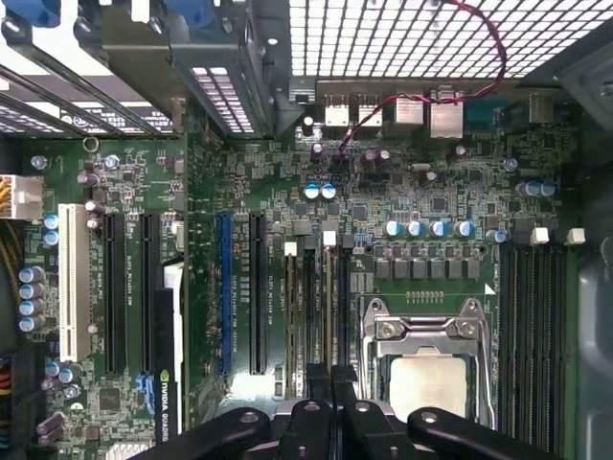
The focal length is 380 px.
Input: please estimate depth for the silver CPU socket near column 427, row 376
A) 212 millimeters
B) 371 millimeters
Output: A
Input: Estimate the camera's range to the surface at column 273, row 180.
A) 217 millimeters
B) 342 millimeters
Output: A
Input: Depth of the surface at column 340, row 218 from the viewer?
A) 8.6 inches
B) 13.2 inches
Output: A
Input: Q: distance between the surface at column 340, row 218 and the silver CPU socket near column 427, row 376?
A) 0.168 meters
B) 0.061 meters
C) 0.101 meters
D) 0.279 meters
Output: C
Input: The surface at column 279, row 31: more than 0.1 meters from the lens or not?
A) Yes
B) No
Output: A
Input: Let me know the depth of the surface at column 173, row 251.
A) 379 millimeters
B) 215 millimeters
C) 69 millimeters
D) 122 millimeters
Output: B
